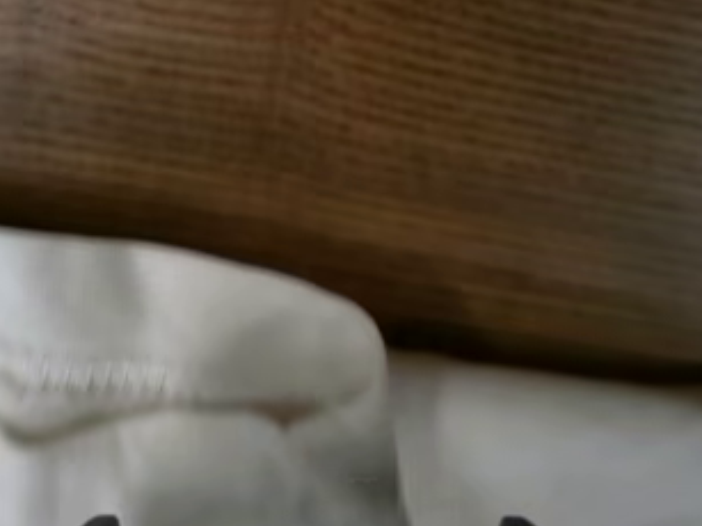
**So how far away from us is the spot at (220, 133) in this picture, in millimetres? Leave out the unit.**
117

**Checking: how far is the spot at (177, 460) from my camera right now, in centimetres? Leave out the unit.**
13.1

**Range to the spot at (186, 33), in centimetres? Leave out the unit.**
11.1

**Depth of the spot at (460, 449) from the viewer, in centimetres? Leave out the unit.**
13.8

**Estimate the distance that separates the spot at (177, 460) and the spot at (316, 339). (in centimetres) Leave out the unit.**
3.4

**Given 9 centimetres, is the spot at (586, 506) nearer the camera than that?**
no

